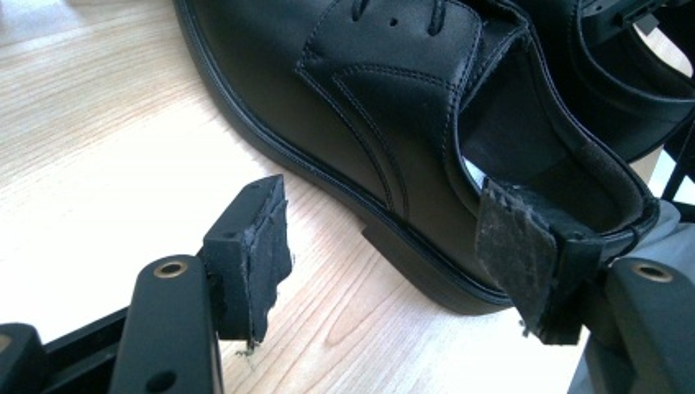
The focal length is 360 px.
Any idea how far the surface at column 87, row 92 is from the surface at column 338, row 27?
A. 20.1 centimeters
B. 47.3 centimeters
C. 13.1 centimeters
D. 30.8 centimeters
C.

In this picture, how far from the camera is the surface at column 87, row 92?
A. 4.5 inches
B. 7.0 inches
B.

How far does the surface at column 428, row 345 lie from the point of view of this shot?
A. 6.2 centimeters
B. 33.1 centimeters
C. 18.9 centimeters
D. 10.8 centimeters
C.

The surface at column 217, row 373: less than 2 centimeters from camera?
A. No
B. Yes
A.

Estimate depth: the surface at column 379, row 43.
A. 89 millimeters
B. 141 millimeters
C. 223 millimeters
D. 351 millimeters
B.

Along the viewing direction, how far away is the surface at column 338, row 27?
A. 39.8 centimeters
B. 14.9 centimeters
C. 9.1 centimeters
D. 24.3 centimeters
B.

